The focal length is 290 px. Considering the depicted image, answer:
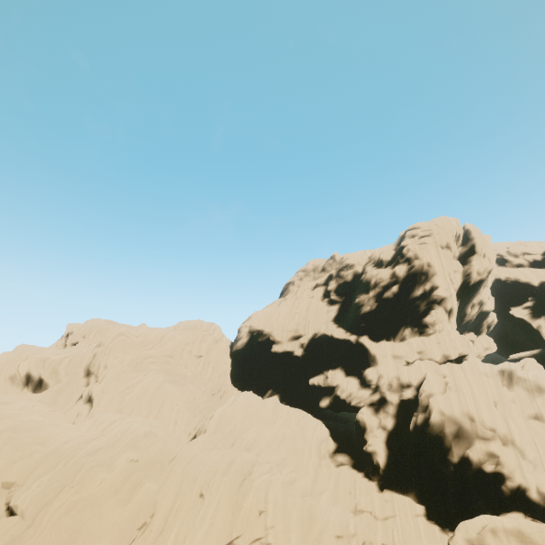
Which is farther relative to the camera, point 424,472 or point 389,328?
point 389,328

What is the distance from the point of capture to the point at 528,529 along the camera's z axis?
731 cm

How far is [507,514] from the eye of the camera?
24.7 meters

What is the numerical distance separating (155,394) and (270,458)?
13.7m

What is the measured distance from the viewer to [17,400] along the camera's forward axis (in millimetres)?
31018

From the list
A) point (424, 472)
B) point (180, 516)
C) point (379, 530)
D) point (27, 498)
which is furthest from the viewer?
point (424, 472)

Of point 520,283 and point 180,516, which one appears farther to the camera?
point 520,283

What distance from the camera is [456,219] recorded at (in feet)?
143

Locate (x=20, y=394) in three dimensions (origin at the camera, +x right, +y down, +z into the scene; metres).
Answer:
(-27.53, 13.46, 32.06)

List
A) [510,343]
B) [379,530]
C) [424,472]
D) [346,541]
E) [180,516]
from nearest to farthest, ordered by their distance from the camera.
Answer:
[180,516]
[346,541]
[379,530]
[424,472]
[510,343]

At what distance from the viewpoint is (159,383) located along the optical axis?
33.2m

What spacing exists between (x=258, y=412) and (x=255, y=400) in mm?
1334

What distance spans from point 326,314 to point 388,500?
25300 millimetres

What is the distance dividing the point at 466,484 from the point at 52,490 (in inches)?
1283

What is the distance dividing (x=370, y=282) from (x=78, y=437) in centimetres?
3597

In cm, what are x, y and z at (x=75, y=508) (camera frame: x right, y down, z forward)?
(-1116, 1344, 1668)

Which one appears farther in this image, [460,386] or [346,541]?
[460,386]

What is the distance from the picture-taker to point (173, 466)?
23.1m

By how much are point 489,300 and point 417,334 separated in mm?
19149

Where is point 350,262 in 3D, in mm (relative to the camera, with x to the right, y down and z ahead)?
(13443, -1538, 50349)

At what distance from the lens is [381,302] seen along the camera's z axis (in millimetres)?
38968

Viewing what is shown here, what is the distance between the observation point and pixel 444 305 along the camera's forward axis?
36.3 metres

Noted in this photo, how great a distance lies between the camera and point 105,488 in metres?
18.5
